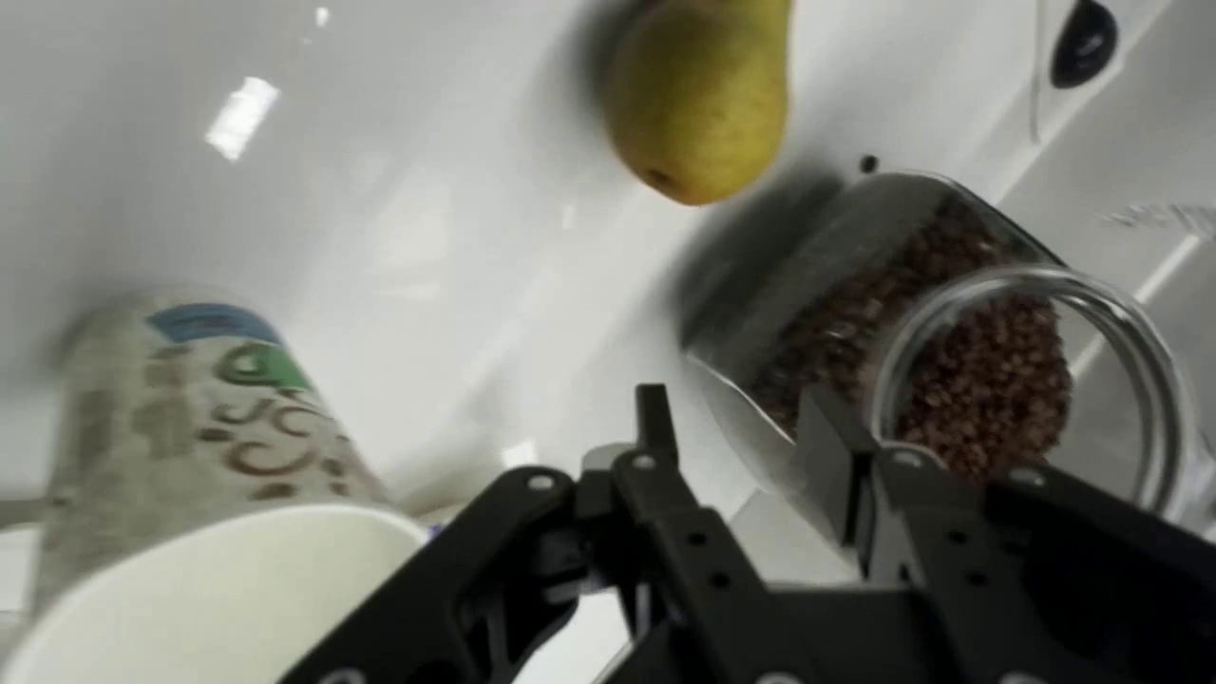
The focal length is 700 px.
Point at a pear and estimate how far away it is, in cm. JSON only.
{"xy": [694, 91], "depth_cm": 21.3}
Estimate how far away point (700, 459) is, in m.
0.45
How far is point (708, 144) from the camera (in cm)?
22.2
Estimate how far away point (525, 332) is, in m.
0.31
